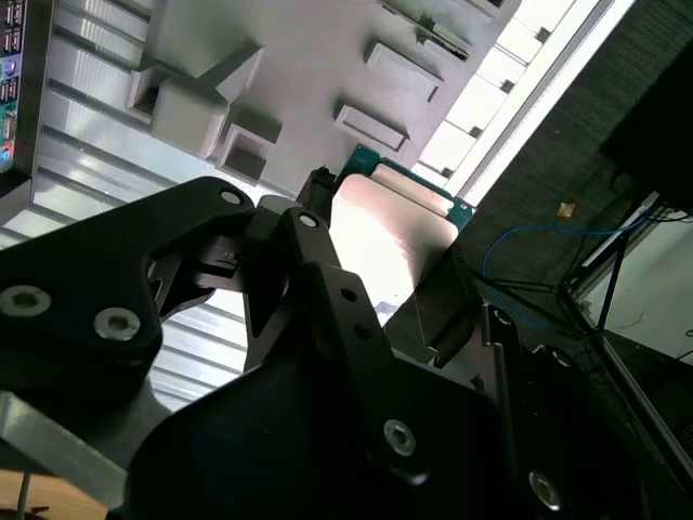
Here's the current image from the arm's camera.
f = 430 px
Operator: Please report the distance between the lens and the spot at pixel 467,41. Give it in centimeters. Digits only.
Robot: 29.8
Operator: Report the point-to-point distance between the spot at pixel 467,41 and the spot at pixel 678,259. Give it in centimeters. Digits only.
Robot: 131.7
Operator: Say the depth of the spot at pixel 157,230. Give it in centimeters. Digits only.
Robot: 8.6
Operator: In terms of depth, which comes first from the camera: the spot at pixel 455,37 or the spot at pixel 678,259?
Robot: spot at pixel 455,37
Operator: The spot at pixel 552,258: less than 64 centimetres from camera? Answer yes or no.
Robot: No.
Operator: What depth does the camera see the spot at pixel 573,29 at (centimeters)? Digits only.
Robot: 30.1
Operator: Range to the spot at pixel 690,345 (centimeters)? Digits only.
Robot: 146.0
